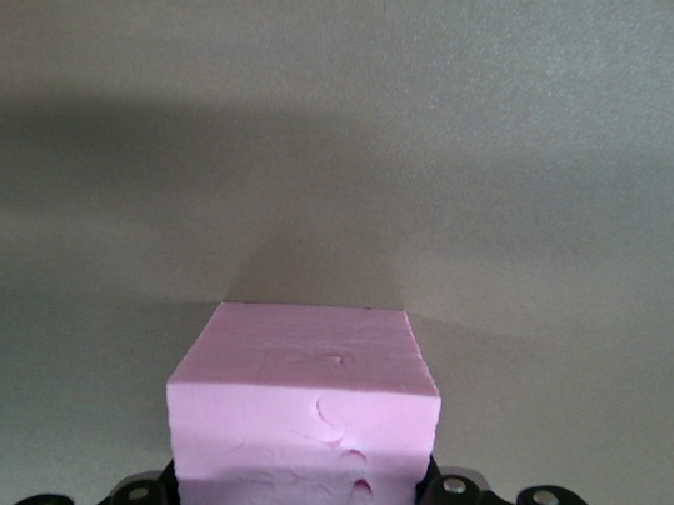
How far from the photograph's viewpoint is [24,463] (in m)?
0.188

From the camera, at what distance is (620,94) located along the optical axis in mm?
145

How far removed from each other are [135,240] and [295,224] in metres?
0.054

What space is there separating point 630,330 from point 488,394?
5.4 cm

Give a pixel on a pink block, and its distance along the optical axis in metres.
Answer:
[303,444], 0.109 metres

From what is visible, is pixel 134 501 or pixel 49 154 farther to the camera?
pixel 49 154

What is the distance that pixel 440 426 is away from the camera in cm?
18.0

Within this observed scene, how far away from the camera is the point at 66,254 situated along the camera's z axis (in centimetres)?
16.3

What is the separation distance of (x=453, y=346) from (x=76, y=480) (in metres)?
0.157

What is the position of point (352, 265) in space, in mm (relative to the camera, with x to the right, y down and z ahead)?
(5, 4, 161)

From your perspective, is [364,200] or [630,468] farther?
[630,468]

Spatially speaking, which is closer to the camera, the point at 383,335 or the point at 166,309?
the point at 383,335

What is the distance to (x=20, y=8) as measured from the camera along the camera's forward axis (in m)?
0.142

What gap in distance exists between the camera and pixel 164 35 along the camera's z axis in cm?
14.3

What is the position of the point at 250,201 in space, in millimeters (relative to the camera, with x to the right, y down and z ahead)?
(-28, -16, 156)

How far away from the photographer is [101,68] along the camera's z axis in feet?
0.480

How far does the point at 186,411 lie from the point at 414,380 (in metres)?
0.052

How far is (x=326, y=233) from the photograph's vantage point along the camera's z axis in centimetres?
15.8
